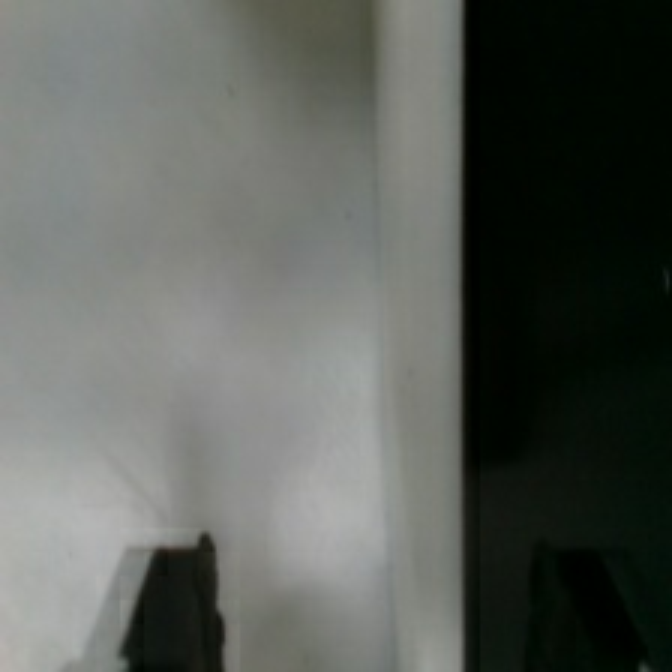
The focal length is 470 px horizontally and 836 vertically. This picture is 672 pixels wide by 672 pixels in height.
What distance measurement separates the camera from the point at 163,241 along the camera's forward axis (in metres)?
0.092

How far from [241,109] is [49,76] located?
0.034 meters

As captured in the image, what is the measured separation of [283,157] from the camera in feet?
0.296

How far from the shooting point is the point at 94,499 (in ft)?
0.331

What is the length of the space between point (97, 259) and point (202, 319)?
0.020 m

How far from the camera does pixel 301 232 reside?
9.3 centimetres

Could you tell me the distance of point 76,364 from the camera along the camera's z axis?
0.312 ft

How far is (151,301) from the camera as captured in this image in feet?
0.308

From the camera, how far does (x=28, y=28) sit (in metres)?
0.083

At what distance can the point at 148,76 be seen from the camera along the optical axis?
0.282 ft

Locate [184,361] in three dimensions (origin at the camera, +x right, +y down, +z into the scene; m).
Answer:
(-0.032, 0.004, 0.097)

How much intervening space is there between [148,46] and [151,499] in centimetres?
5.2

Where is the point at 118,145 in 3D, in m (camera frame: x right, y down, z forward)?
(-0.041, -0.019, 0.088)

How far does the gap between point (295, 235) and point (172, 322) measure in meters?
0.027

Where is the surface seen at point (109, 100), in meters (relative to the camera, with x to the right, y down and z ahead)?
(-0.042, -0.023, 0.086)

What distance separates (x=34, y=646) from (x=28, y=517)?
0.019 metres

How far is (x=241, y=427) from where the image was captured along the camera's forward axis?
100 millimetres

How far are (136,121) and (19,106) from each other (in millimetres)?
21
